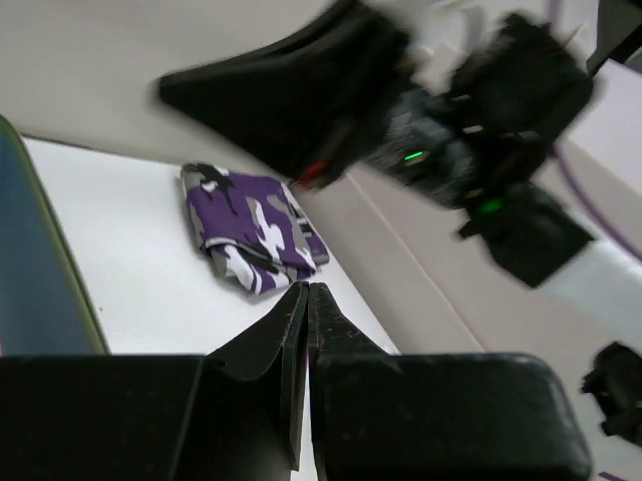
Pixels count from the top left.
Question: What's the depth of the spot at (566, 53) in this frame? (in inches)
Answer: Roughly 8.3 inches from the viewpoint.

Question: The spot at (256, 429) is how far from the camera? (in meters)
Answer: Maybe 0.055 meters.

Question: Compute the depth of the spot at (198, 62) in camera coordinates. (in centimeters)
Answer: 67.8 centimeters, roughly.

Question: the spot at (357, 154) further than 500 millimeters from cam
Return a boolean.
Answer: false

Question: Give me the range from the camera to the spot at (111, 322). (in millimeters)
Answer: 482 millimeters, roughly.

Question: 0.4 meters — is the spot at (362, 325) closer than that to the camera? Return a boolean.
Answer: false

